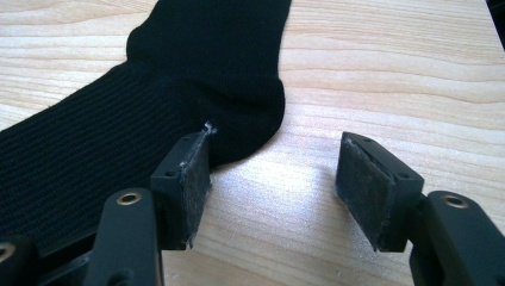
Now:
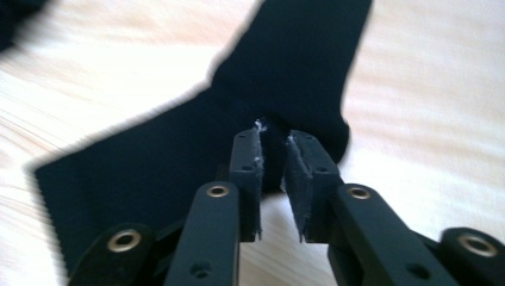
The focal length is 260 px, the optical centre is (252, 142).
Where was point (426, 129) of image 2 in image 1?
[366, 71]
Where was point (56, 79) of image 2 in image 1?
out of view
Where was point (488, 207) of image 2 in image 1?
[432, 142]
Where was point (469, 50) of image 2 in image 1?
out of view
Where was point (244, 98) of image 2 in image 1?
[165, 67]
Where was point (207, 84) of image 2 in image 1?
[122, 57]
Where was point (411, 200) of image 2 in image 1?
hidden
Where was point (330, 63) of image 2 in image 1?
[259, 18]
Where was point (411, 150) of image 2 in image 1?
[350, 96]
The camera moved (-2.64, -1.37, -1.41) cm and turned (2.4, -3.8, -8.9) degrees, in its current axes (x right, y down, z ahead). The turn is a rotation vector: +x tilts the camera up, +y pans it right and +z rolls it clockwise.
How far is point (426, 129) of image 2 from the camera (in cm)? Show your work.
Same point in image 1: (366, 71)
Lens distortion: small
Corrected for the turn = (366, 71) rotated by (-2.4, 3.8, 8.9) degrees = (395, 101)
Disparity in x = 395 - 426 = -31 px
Pixels from centre = 395 - 252 = 143 px
Depth = (focal length * move right - pixels from centre * move ahead) / disparity = (260 * (-2.64) - 143 * (-1.41)) / (-31) = (-686.4 - (-201.63)) / (-31) = -484.77 / (-31) = 15.6 cm
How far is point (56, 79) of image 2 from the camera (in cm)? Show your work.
Same point in image 1: out of view, so can't triangulate
Estimated depth: about 16.3 cm
